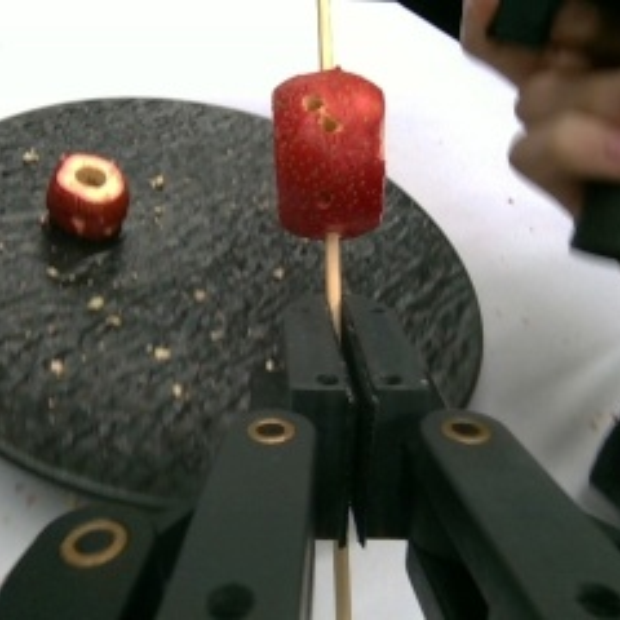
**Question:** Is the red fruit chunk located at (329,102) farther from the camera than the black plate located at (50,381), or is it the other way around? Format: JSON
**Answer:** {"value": "black plate"}

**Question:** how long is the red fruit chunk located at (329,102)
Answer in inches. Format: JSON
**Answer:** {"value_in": 1.0}

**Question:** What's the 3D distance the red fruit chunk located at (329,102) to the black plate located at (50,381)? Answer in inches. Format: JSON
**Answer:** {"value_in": 4.4}

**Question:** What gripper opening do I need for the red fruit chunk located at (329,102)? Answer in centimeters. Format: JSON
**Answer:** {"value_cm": 1.8}

